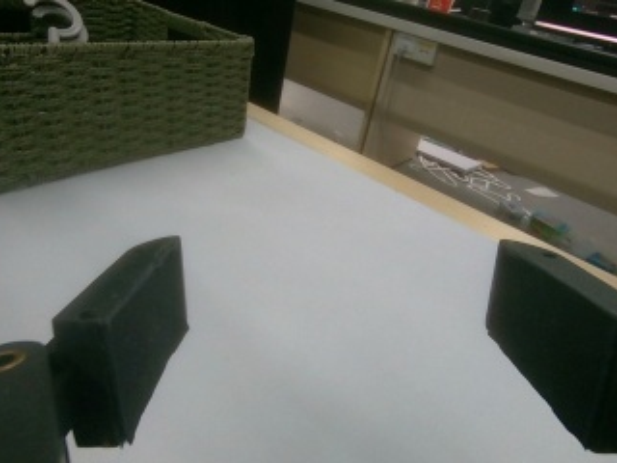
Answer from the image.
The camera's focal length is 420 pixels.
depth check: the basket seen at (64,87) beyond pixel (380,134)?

Nope

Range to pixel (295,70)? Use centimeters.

211.8 cm

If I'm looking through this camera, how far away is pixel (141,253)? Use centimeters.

8.6 cm

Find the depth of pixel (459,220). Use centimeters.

51.5 cm

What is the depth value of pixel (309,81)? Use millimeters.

2087 mm

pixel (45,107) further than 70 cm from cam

Nope

